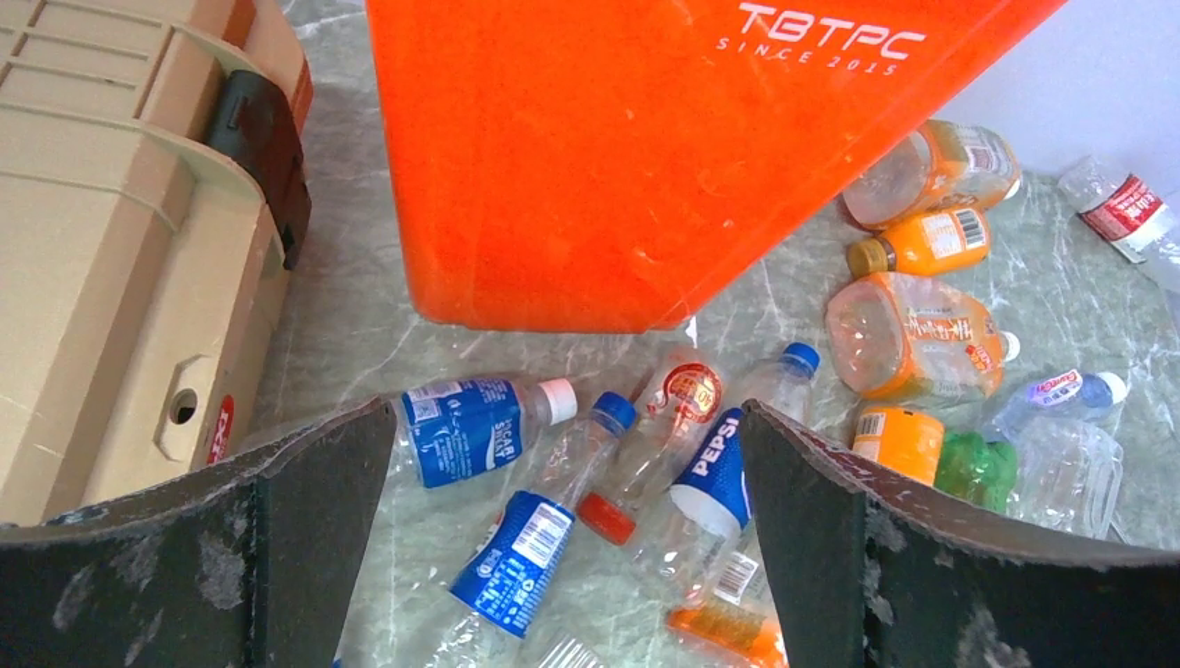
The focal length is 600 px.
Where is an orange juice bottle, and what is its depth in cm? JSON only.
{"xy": [939, 242], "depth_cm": 55.0}
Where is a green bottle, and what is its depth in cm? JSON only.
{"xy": [977, 465], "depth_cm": 46.7}
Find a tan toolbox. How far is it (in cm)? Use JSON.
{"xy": [157, 208], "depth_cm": 23.6}
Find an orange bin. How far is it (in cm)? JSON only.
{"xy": [625, 138], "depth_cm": 26.2}
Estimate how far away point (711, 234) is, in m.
0.351
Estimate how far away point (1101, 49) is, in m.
0.572
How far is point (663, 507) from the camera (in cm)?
40.6
